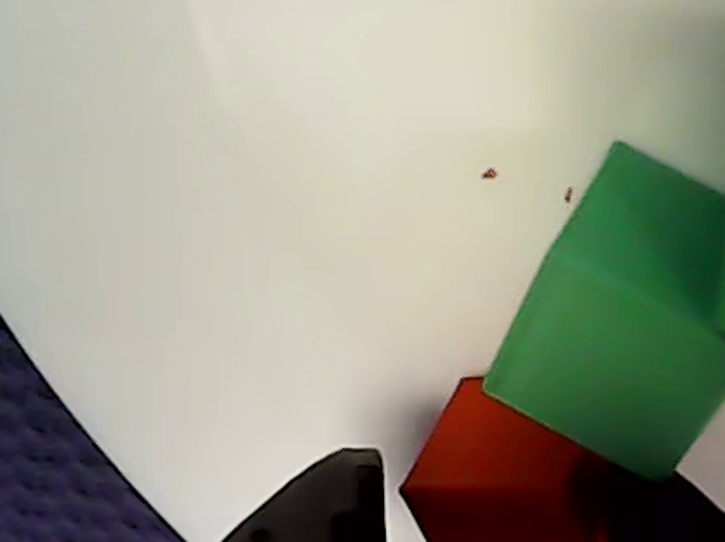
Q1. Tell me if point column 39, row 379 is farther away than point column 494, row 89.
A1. yes

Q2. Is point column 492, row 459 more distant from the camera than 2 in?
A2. yes

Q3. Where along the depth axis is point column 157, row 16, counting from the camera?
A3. 4.2 in

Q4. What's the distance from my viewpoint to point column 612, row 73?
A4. 3.8 in

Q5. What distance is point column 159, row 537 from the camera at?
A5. 6.6 in

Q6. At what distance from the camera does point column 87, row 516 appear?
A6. 6.7 in

